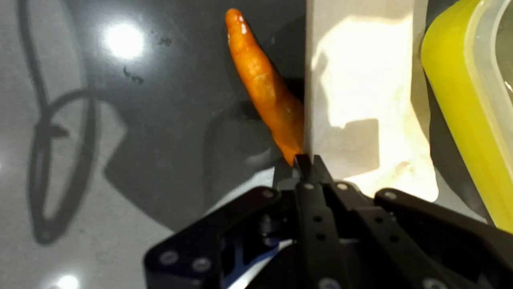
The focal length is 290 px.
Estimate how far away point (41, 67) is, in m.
0.20
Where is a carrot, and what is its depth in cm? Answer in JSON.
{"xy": [278, 106], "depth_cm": 19.3}
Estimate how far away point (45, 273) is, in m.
0.23
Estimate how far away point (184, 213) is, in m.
0.23
